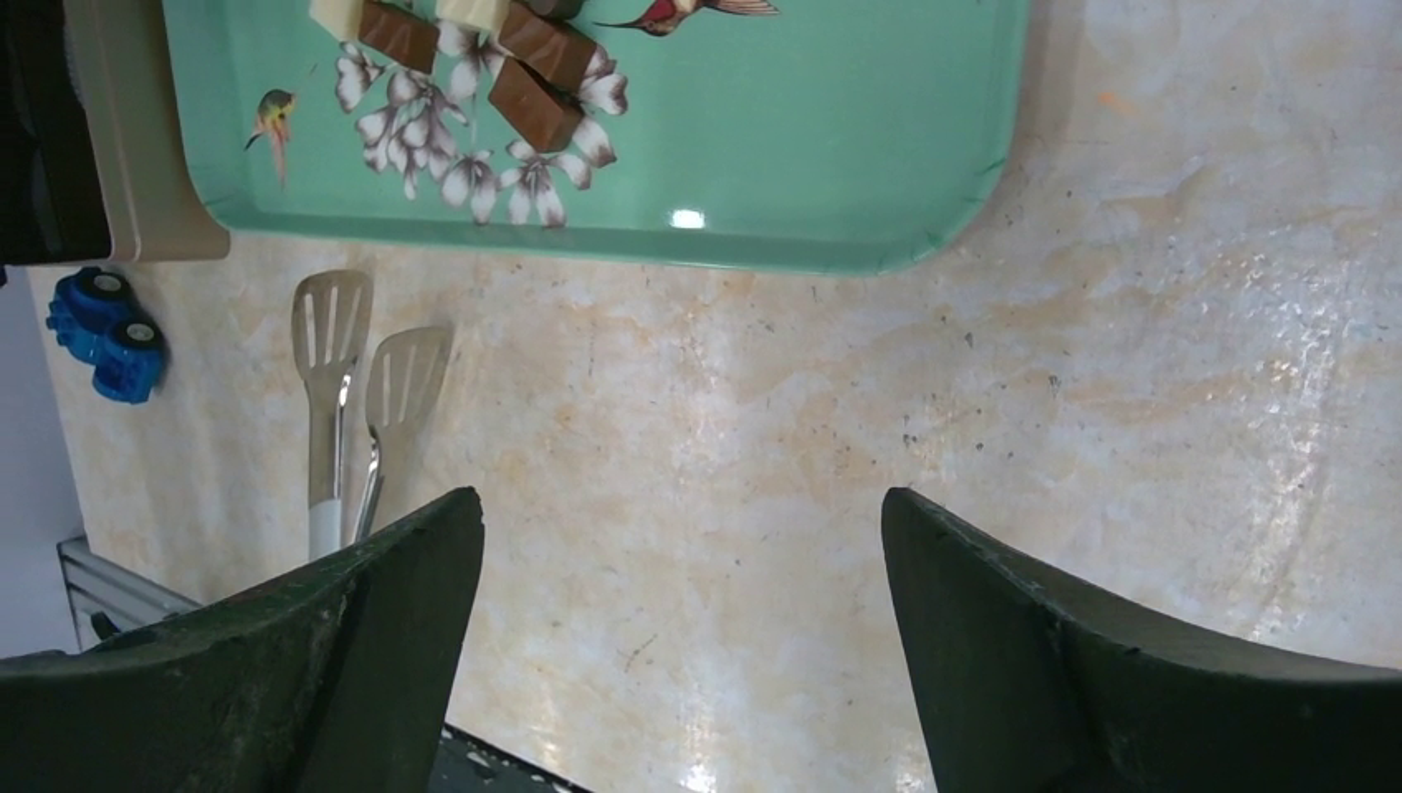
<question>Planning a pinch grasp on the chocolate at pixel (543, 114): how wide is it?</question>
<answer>0.9 inches.</answer>
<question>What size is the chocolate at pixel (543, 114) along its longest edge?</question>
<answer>1.5 inches.</answer>
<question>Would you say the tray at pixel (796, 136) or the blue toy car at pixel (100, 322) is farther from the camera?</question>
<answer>The blue toy car.</answer>
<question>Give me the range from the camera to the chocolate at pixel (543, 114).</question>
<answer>11.0 inches.</answer>
